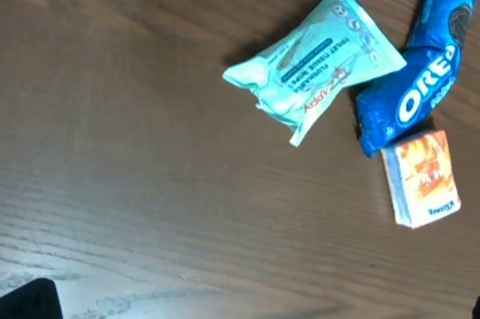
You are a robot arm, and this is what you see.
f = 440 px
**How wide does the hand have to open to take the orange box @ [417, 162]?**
roughly 2.1in

